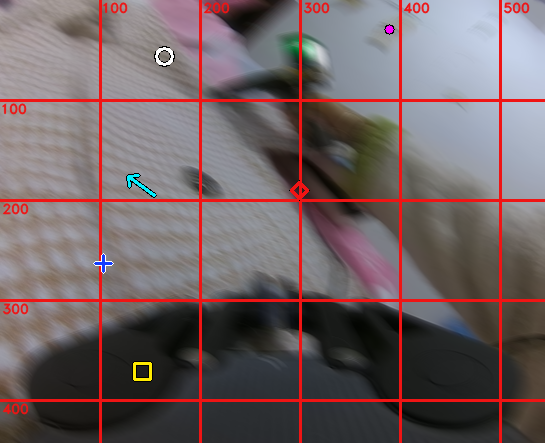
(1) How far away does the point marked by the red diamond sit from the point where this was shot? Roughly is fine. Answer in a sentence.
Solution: I'd say 48 cm.
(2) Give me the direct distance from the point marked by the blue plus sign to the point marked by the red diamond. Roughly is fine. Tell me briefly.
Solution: Straight line: 43 cm.
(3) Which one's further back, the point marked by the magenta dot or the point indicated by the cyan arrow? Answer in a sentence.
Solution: The point marked by the magenta dot is more distant.
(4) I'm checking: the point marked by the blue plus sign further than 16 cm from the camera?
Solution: no
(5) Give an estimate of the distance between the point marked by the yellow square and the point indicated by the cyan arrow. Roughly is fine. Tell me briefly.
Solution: Somewhere around 11 cm.
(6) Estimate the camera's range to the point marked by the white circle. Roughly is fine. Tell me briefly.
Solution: Roughly 27 cm from the viewpoint.
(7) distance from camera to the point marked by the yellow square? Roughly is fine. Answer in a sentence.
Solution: The depth is 5 cm.
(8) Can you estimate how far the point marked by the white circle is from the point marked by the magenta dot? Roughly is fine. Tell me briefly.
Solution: ~153 cm
